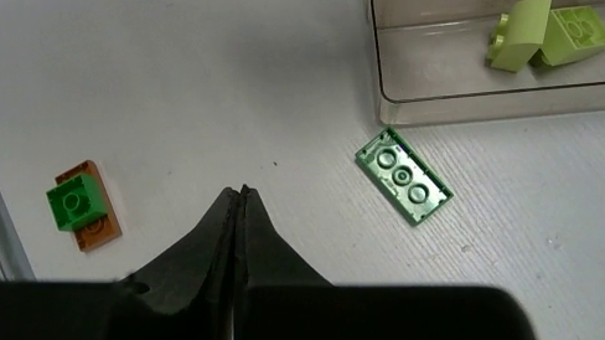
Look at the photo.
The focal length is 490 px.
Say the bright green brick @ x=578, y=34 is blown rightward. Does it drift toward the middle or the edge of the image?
the edge
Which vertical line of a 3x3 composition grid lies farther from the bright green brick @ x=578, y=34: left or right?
left
